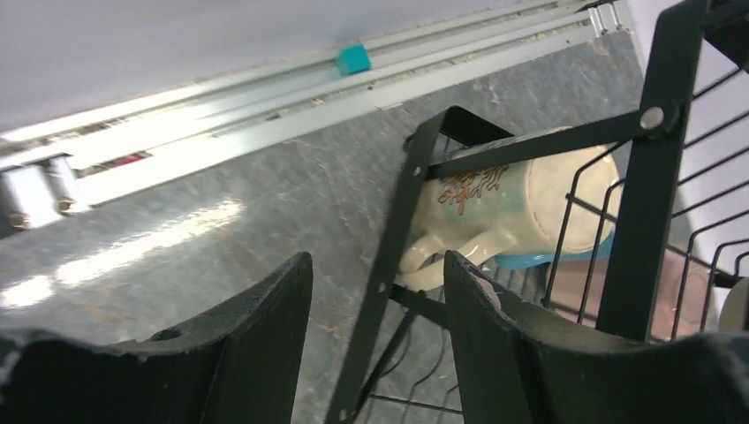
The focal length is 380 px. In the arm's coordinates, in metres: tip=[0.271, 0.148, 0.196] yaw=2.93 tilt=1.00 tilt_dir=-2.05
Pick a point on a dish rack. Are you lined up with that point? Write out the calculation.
Dish rack: pixel (646, 132)
Spot straight below the gripper: (294, 249)
Error right in the picture ≈ 0.090 m
Error up in the picture ≈ 0.047 m
Picture right, in the arm's axes = (cos(yaw), sin(yaw)) = (cos(2.93), sin(2.93)) = (-0.978, 0.210)
Picture up, in the arm's axes = (-sin(yaw), cos(yaw)) = (-0.210, -0.978)
Move = error right × picture right + error up × picture up = 0.090 × (-0.978, 0.210) + 0.047 × (-0.210, -0.978) = (-0.098, -0.027) m
Target = tip + move = (0.271, 0.148) + (-0.098, -0.027) = (0.173, 0.121) m
Distance to move = √((-0.098)² + (-0.027)²) = 0.102 m
Lined up (within 0.02 m)? 0.102 ≥ 0.02, so no
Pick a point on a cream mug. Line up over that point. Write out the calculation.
Cream mug: pixel (490, 211)
Spot straight below the gripper: (294, 249)
Error right in the picture ≈ 0.097 m
Error up in the picture ≈ 0.024 m
Picture right, in the arm's axes = (cos(yaw), sin(yaw)) = (cos(2.93), sin(2.93)) = (-0.978, 0.210)
Picture up, in the arm's axes = (-sin(yaw), cos(yaw)) = (-0.210, -0.978)
Move = error right × picture right + error up × picture up = 0.097 × (-0.978, 0.210) + 0.024 × (-0.210, -0.978) = (-0.100, -0.003) m
Target = tip + move = (0.271, 0.148) + (-0.100, -0.003) = (0.171, 0.145) m
Distance to move = √((-0.100)² + (-0.003)²) = 0.100 m
Lined up already (within 0.02 m)? 0.100 ≥ 0.02, so no
